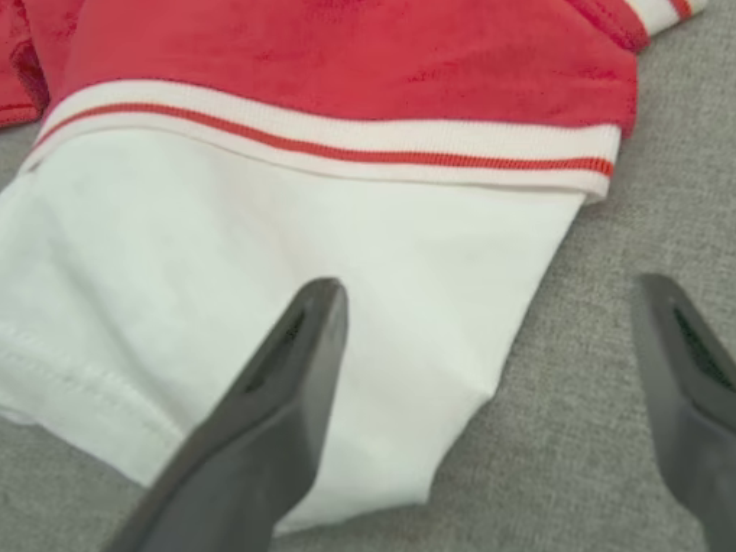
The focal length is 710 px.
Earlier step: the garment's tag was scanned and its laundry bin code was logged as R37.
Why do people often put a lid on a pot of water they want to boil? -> To trap heat so it boils faster
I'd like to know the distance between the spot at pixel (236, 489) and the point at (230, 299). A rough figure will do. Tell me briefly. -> Just about 3 inches.
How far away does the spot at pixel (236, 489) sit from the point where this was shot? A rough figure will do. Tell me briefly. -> Depth: 3 inches.
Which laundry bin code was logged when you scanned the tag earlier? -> The logged laundry bin code was R37.
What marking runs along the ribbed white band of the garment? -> A single red stripe
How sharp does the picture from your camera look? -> It looks rather soft, with fine details smudged.
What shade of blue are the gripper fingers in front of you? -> They're dark grey, not blue.
